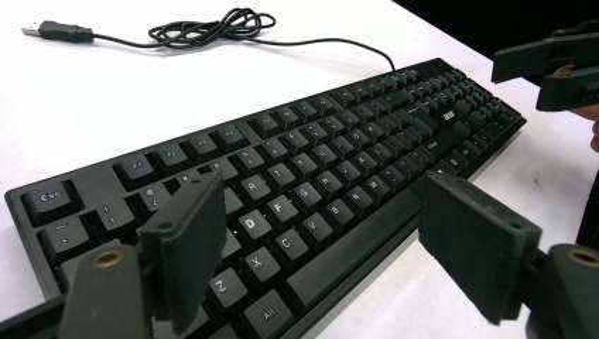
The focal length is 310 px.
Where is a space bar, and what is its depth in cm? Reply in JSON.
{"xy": [308, 286], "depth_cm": 14.5}
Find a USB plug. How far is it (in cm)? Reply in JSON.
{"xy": [52, 31], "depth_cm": 23.8}
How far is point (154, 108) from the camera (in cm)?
22.2
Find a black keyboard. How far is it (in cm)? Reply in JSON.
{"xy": [322, 160], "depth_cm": 20.0}
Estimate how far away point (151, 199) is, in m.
0.149
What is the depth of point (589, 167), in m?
0.346
